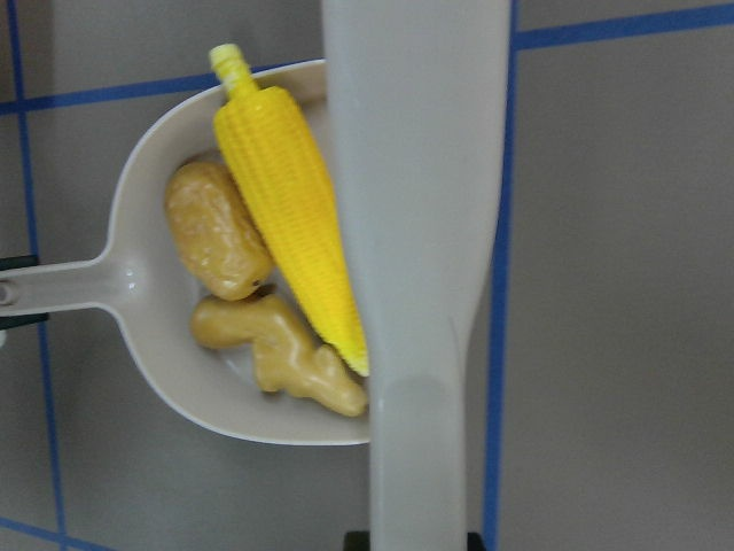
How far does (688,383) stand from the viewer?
288mm

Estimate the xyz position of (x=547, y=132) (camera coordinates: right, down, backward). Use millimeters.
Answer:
(100, -79, -295)

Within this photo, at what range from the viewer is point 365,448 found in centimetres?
36.7

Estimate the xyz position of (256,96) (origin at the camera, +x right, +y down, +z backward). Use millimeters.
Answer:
(-61, -95, -287)

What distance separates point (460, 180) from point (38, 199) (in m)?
0.445

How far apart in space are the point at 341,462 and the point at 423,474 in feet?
0.875

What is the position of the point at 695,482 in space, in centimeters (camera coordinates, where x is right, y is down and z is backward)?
(18.2, 11.6, -29.4)

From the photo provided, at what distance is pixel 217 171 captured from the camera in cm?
31.5

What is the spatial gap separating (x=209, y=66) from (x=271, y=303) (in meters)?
0.173

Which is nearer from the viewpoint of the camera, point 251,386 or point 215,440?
point 251,386

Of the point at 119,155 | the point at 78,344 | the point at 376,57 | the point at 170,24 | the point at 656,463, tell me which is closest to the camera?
the point at 376,57

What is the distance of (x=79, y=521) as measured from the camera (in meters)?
0.489

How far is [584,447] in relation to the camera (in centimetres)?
31.3

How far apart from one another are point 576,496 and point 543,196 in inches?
7.11

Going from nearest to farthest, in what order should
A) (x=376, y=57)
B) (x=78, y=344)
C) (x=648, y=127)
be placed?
1. (x=376, y=57)
2. (x=648, y=127)
3. (x=78, y=344)

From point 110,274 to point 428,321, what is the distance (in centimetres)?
27.8

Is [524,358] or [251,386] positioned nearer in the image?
[524,358]

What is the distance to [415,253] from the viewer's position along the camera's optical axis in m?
0.124

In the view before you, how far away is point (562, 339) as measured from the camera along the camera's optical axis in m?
0.308

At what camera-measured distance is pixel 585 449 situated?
0.313 metres

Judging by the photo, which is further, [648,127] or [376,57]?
[648,127]

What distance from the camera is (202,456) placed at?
0.423m

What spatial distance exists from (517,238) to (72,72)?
362mm
